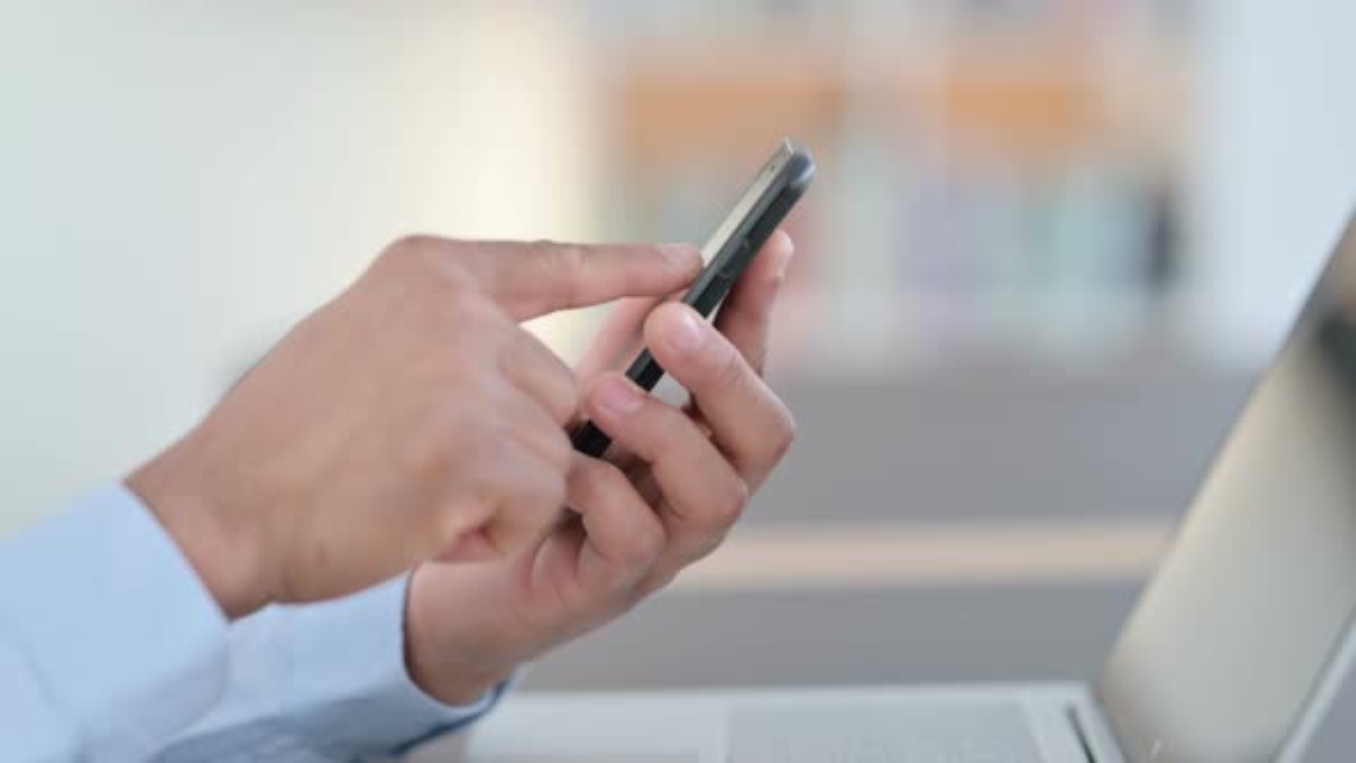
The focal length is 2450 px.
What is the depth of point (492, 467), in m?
0.741
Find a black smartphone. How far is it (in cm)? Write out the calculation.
Position in the image: (725, 258)
Edge pixels: (584, 453), (805, 150)
Span in the image = sqrt((805 - 584)^2 + (453 - 150)^2) = 375 px
Real span: about 13.0 cm
Distance = focal length * real span / span in the image = 2450 * 13.0 / 375 = 84.9 cm
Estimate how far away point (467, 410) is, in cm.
73.8
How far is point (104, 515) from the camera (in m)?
0.760
